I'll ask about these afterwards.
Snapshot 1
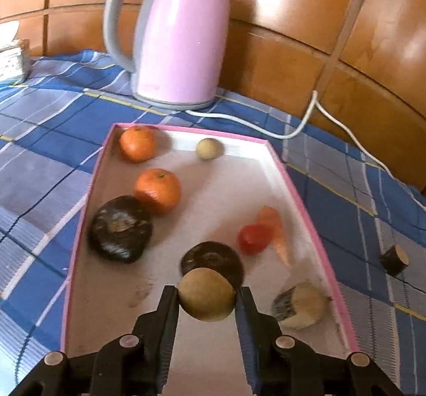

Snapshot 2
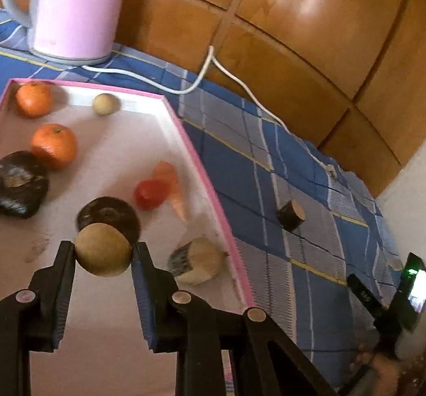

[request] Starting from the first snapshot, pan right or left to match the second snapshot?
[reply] right
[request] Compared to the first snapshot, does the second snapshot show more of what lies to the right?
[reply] yes
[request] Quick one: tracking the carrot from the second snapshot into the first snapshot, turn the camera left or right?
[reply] right
